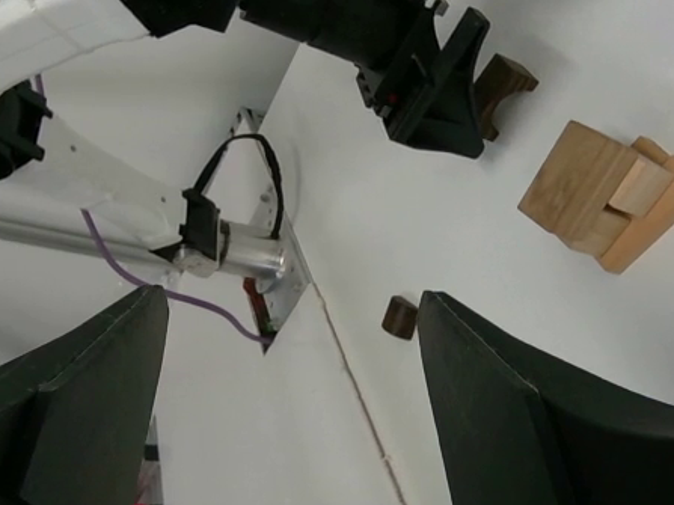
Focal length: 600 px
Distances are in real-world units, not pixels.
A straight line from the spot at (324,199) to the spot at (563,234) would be thirty-nine centimetres long.
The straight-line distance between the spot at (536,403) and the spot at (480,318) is four centimetres.
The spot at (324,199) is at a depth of seventy centimetres.
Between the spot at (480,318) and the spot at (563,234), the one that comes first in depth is the spot at (480,318).
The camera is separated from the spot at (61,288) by one hundred fifteen centimetres.
